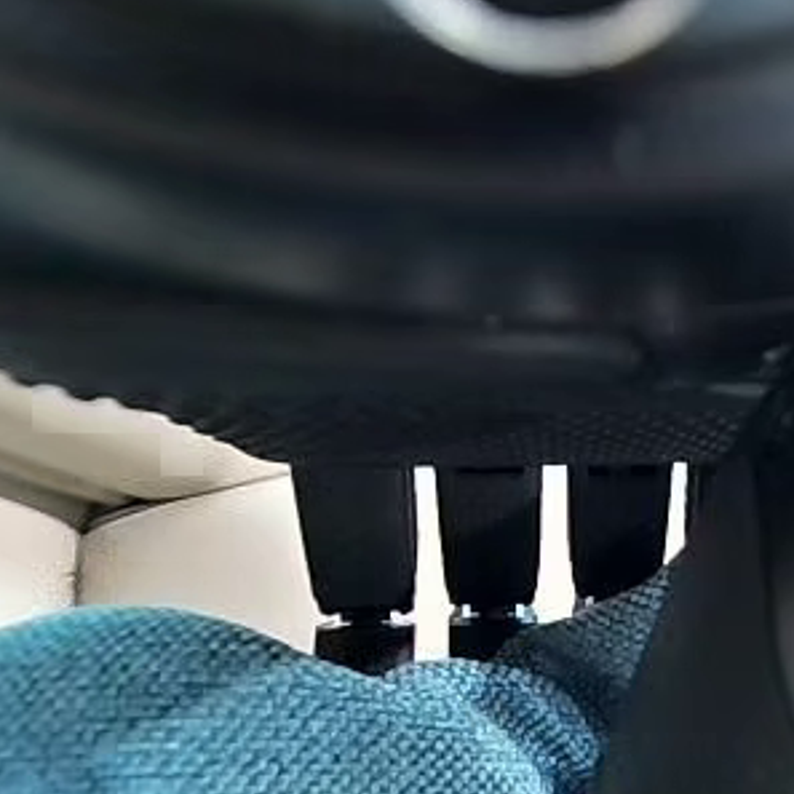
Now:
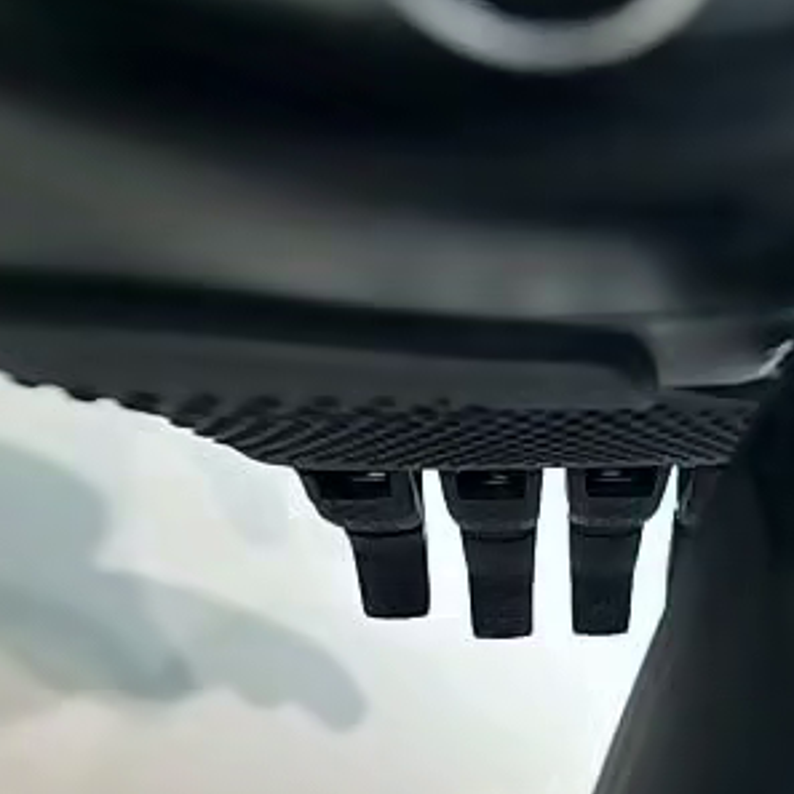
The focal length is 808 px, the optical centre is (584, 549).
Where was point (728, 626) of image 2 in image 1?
on the gripper
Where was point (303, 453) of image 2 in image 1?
on the gripper
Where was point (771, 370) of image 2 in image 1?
on the gripper
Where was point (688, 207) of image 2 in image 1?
on the gripper
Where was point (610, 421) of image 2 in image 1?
on the gripper
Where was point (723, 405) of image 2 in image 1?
on the gripper
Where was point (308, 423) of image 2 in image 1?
on the gripper
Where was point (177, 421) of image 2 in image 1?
on the gripper
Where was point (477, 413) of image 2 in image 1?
on the gripper
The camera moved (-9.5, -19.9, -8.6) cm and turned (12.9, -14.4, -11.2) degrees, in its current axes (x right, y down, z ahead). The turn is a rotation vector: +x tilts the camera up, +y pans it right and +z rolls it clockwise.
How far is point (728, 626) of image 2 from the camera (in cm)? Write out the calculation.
Same point in image 1: it moves with the camera, so can't triangulate
Depth by eye ≈ 7.6 cm
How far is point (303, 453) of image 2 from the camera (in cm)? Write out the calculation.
Same point in image 1: it moves with the camera, so can't triangulate
Depth by eye ≈ 9.6 cm
